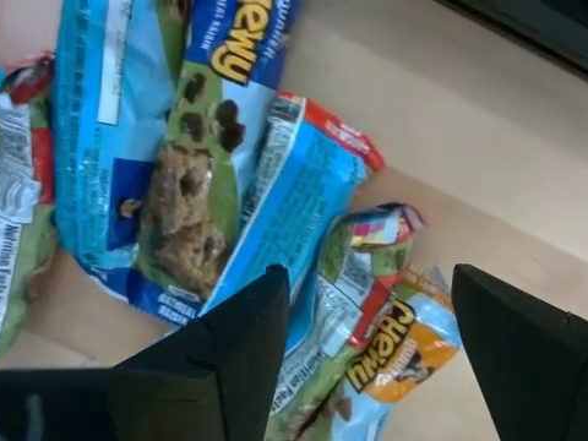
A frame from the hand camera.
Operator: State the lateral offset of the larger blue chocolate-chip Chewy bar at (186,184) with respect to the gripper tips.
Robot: Left by 6 centimetres.
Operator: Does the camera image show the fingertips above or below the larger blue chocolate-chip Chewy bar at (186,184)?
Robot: Below.
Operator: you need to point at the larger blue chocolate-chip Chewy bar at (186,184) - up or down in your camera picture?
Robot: Up.
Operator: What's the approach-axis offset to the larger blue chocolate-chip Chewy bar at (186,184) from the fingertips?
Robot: 2 centimetres.
